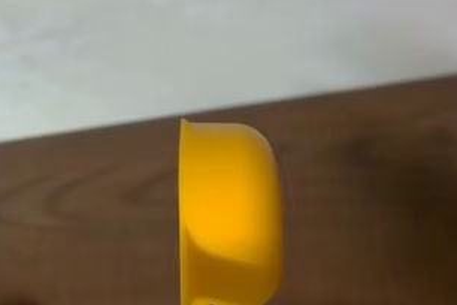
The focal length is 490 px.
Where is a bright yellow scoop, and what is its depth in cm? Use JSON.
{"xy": [230, 187], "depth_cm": 10.5}
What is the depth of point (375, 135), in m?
0.47
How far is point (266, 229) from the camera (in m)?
0.10
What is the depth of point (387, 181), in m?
0.44
